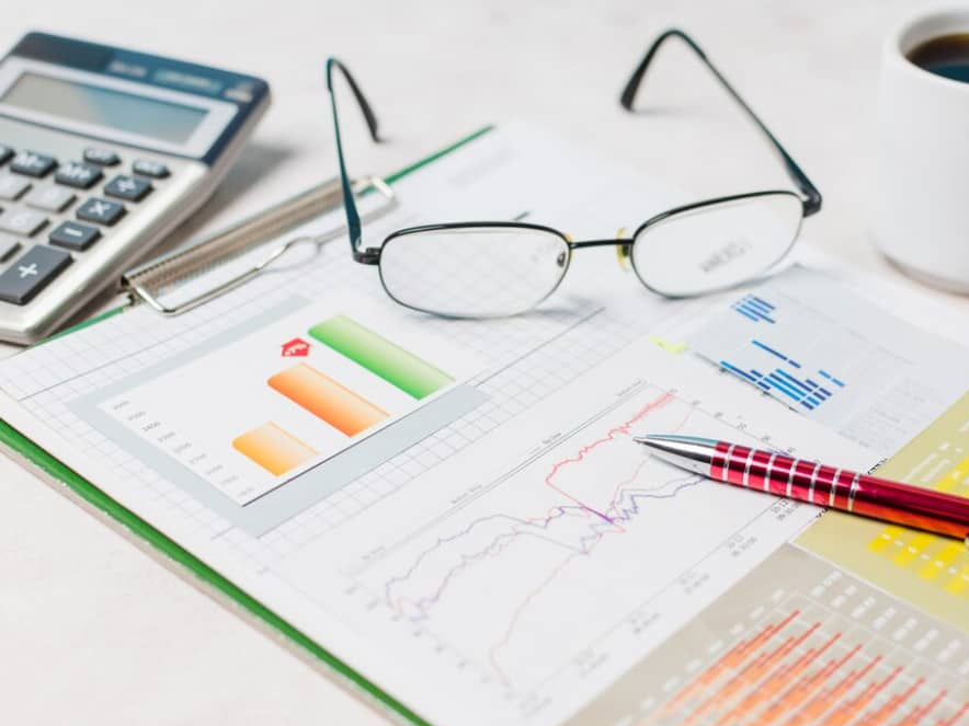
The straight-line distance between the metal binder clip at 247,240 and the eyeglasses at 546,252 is 8.8 cm.
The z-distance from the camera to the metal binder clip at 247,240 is 55.1 cm.
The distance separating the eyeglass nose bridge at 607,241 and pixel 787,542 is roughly 11.8 cm.
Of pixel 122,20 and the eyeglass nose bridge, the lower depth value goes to the eyeglass nose bridge.
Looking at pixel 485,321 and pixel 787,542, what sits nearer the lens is pixel 787,542.
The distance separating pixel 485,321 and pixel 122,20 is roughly 24.3 cm.
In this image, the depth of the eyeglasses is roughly 54.0 cm.
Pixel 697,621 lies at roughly 43.6 cm from the camera.
